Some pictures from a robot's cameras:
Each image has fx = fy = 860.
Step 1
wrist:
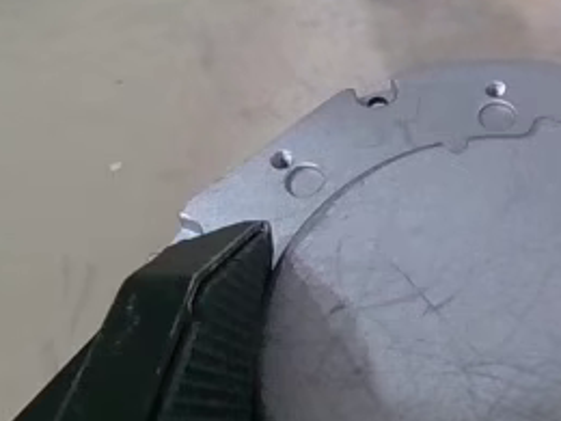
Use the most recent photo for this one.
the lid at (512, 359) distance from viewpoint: 9.0 cm
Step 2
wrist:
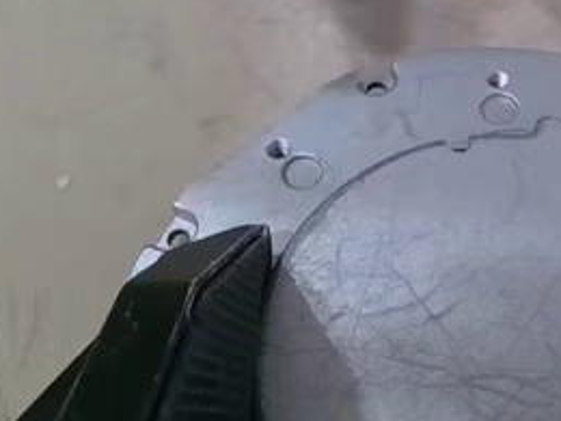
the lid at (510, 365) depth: 9.2 cm
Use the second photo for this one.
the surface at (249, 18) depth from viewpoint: 16.1 cm
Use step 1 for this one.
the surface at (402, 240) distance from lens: 10.0 cm
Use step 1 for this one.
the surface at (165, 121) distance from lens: 16.2 cm
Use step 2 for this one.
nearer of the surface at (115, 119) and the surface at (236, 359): the surface at (236, 359)
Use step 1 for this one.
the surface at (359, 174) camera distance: 10.7 cm
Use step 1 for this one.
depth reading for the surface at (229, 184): 11.2 cm
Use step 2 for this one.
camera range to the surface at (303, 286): 10.1 cm
